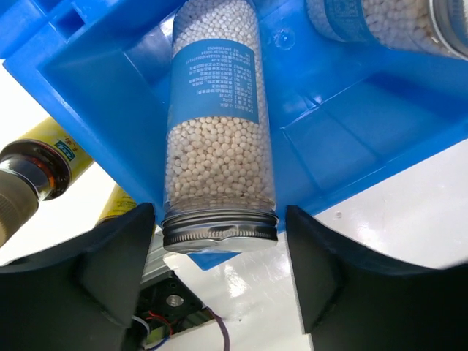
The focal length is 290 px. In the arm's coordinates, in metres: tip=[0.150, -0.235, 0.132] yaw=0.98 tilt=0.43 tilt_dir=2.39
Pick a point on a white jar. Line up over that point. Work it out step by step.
White jar: at (220, 186)
Spot straight below the gripper: (218, 210)
Gap right in the picture ~ 0.001 m
Gap up in the picture ~ 0.020 m
Picture right, in the arm's axes = (cos(yaw), sin(yaw)) = (cos(0.98), sin(0.98)) = (0.557, 0.830)
Picture up, in the arm's axes = (-sin(yaw), cos(yaw)) = (-0.830, 0.557)
Move = gap right * picture right + gap up * picture up = 0.001 * (0.557, 0.830) + 0.020 * (-0.830, 0.557) = (-0.016, 0.012) m
New position = tip + move = (0.150, -0.235) + (-0.016, 0.012) = (0.134, -0.223) m
Length of the move = sqrt((-0.016)**2 + 0.012**2) = 0.02000 m
Lined up before the move (within 0.02 m)? 0.02000 >= 0.02, so no
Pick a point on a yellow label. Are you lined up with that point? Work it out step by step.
Yellow label: at (47, 131)
Spot straight below the gripper: (218, 210)
Gap right in the picture ~ -0.095 m
Gap up in the picture ~ 0.034 m
Picture right, in the arm's axes = (cos(yaw), sin(yaw)) = (cos(0.98), sin(0.98)) = (0.557, 0.830)
Picture up, in the arm's axes = (-sin(yaw), cos(yaw)) = (-0.830, 0.557)
Move = gap right * picture right + gap up * picture up = -0.095 * (0.557, 0.830) + 0.034 * (-0.830, 0.557) = (-0.081, -0.060) m
New position = tip + move = (0.150, -0.235) + (-0.081, -0.060) = (0.069, -0.295) m
Length of the move = sqrt((-0.081)**2 + (-0.060)**2) = 0.101 m
Lined up (within 0.02 m)? 0.101 >= 0.02, so no
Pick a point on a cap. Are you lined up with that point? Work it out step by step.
Cap: at (18, 197)
Spot straight below the gripper: (218, 210)
Gap right in the picture ~ -0.089 m
Gap up in the picture ~ 0.019 m
Picture right, in the arm's axes = (cos(yaw), sin(yaw)) = (cos(0.98), sin(0.98)) = (0.557, 0.830)
Picture up, in the arm's axes = (-sin(yaw), cos(yaw)) = (-0.830, 0.557)
Move = gap right * picture right + gap up * picture up = -0.089 * (0.557, 0.830) + 0.019 * (-0.830, 0.557) = (-0.065, -0.063) m
New position = tip + move = (0.150, -0.235) + (-0.065, -0.063) = (0.085, -0.298) m
Length of the move = sqrt((-0.065)**2 + (-0.063)**2) = 0.091 m
Lined up (within 0.02 m)? 0.091 >= 0.02, so no
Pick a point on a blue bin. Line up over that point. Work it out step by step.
Blue bin: at (360, 112)
Spot straight below the gripper: (218, 210)
Gap right in the picture ~ 0.104 m
Gap up in the picture ~ 0.033 m
Picture right, in the arm's axes = (cos(yaw), sin(yaw)) = (cos(0.98), sin(0.98)) = (0.557, 0.830)
Picture up, in the arm's axes = (-sin(yaw), cos(yaw)) = (-0.830, 0.557)
Move = gap right * picture right + gap up * picture up = 0.104 * (0.557, 0.830) + 0.033 * (-0.830, 0.557) = (0.031, 0.105) m
New position = tip + move = (0.150, -0.235) + (0.031, 0.105) = (0.181, -0.130) m
Length of the move = sqrt(0.031**2 + 0.105**2) = 0.109 m
Lined up before the move (within 0.02 m)? 0.109 >= 0.02, so no
